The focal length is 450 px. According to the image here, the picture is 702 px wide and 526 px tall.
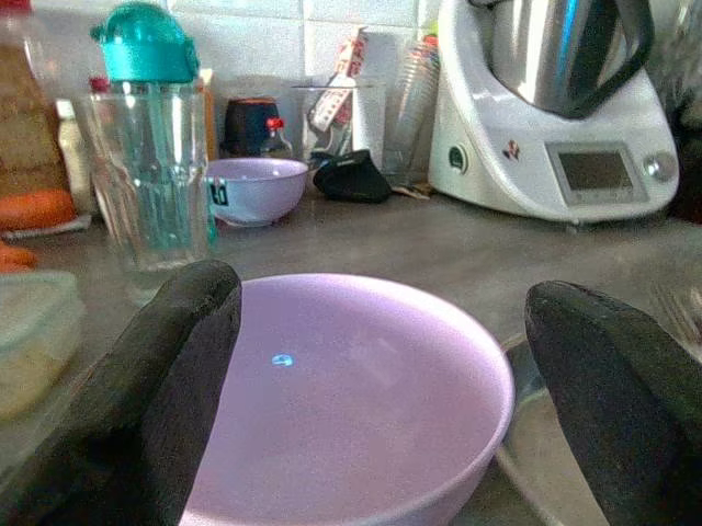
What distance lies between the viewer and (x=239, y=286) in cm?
9.7

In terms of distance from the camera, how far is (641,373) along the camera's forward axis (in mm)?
65

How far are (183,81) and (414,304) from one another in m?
0.270

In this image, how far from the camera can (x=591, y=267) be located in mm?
411

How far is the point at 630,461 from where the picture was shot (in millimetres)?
67

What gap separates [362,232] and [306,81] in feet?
0.944

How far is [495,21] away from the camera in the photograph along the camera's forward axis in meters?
0.559

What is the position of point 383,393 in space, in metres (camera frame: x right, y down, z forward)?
(0.014, 0.058, 0.199)

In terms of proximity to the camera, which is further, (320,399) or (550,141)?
(550,141)

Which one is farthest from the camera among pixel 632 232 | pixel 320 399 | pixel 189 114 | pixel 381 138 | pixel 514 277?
pixel 381 138

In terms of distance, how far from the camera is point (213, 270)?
0.089 m

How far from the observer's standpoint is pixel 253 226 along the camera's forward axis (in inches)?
19.32

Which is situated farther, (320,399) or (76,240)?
(76,240)

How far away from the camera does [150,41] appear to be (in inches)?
12.87

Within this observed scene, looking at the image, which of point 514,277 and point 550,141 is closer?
point 514,277

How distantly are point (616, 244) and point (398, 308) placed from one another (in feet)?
1.221

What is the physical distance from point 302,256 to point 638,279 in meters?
0.300

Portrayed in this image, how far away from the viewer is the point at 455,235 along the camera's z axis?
0.491 metres

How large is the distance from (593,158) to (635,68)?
0.336 feet

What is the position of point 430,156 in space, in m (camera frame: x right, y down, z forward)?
(0.110, -0.154, 0.631)

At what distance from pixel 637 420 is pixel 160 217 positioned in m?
0.299

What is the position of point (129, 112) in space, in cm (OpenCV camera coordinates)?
(-13.5, -9.2, 26.7)

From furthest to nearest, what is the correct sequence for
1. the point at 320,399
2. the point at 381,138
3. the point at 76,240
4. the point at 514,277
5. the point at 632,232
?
the point at 381,138 → the point at 632,232 → the point at 76,240 → the point at 514,277 → the point at 320,399
